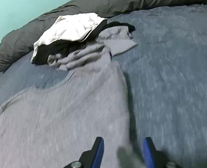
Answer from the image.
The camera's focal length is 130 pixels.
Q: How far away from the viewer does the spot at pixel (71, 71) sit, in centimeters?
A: 32.3
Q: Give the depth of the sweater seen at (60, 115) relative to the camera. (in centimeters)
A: 23.3
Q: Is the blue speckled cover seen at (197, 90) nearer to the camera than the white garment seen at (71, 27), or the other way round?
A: blue speckled cover
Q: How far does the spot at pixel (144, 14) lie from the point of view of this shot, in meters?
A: 0.552
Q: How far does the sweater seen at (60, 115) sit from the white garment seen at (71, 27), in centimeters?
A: 31.1
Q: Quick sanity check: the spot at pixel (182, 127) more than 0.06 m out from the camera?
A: Yep.
